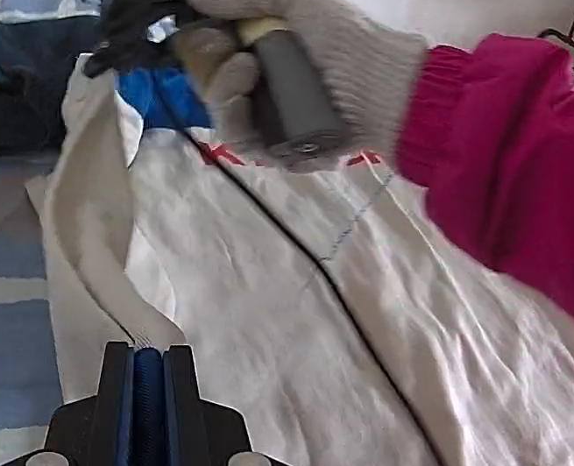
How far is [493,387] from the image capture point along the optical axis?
1.419 ft

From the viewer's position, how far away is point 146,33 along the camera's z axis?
0.307 m

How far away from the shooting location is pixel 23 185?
0.479 m

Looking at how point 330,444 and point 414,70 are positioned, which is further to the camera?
point 330,444

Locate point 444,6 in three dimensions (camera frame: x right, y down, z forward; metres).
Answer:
(0.712, -0.925, 2.076)

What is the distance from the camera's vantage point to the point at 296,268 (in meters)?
0.480

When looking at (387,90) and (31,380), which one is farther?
(31,380)

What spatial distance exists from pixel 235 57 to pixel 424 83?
0.098 m

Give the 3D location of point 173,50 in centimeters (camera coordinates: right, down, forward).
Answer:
(-6.2, -10.6, 29.4)

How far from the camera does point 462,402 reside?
1.335 ft

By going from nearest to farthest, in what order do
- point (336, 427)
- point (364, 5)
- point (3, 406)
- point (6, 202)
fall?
point (3, 406)
point (336, 427)
point (6, 202)
point (364, 5)

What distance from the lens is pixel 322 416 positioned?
0.367 m

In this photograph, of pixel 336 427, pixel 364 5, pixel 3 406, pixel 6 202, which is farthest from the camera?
pixel 364 5

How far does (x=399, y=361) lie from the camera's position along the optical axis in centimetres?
42.2

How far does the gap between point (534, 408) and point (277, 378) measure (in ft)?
0.787

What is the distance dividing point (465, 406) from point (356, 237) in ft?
0.674

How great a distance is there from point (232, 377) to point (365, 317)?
0.137 m

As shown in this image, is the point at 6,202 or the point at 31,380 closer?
the point at 31,380

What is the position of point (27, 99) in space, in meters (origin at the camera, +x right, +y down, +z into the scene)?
(-0.262, -0.140, 0.495)

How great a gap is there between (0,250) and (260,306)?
0.737 ft

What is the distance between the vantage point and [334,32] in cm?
26.2

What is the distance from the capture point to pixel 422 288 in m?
0.511

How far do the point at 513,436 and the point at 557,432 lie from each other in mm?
54
